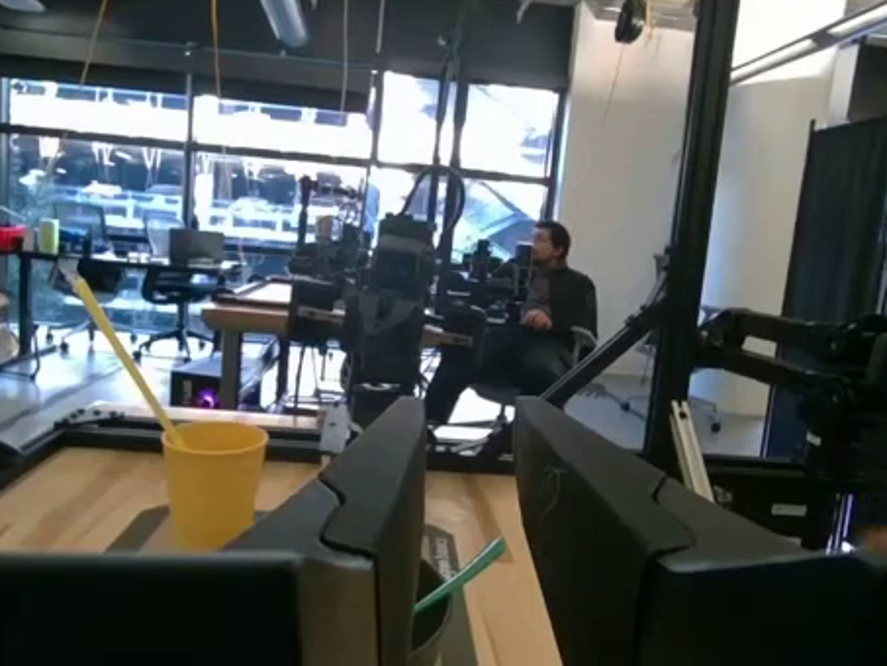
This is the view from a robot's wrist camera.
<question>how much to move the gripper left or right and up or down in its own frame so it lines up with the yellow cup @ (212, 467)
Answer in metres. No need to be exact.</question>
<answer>left 0.16 m and down 0.21 m</answer>
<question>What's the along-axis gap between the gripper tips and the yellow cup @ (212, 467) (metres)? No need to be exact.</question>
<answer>0.31 m</answer>
